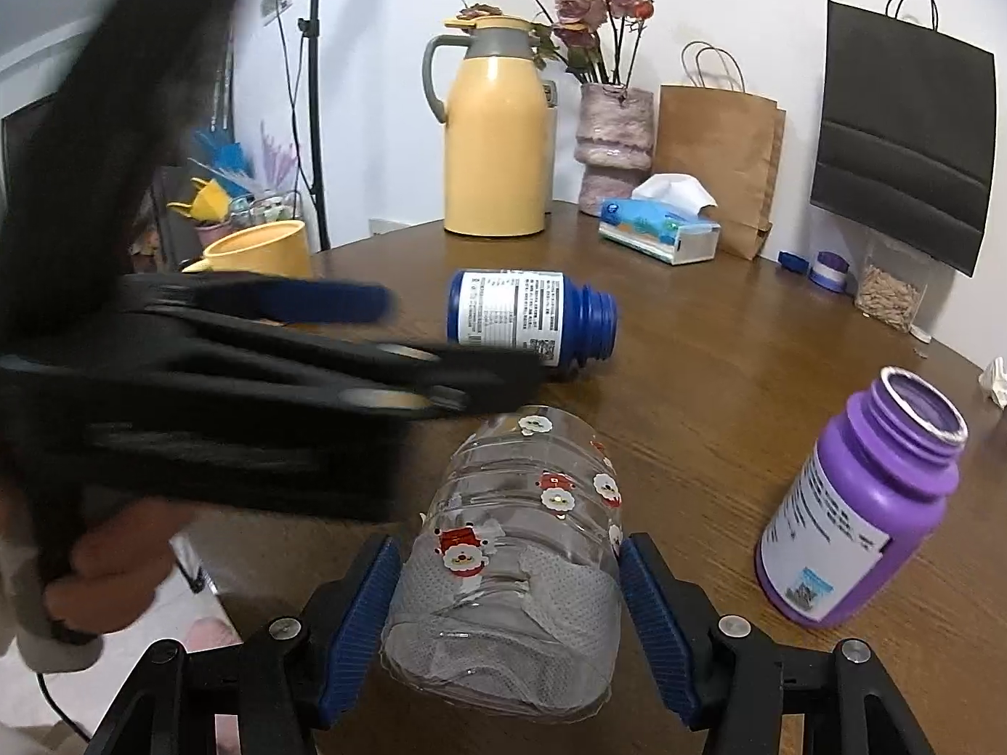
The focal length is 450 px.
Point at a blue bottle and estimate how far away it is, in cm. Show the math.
Position in the image: (531, 315)
Opposite edges: (449, 287), (615, 346)
Apparent size = √((615 - 449)² + (346 - 287)²) = 176 px
True size ≈ 9.3 cm
Depth = focal length · true size / apparent size = 450 · 9.3 / 176 = 23.8 cm
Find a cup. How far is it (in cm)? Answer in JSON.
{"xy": [516, 555], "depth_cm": 9.6}
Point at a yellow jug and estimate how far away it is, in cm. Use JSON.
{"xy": [495, 126], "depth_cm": 45.2}
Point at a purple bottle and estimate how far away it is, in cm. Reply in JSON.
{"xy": [858, 504], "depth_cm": 11.0}
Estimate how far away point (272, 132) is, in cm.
154.5
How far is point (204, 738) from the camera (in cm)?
5.0
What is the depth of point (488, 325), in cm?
22.2
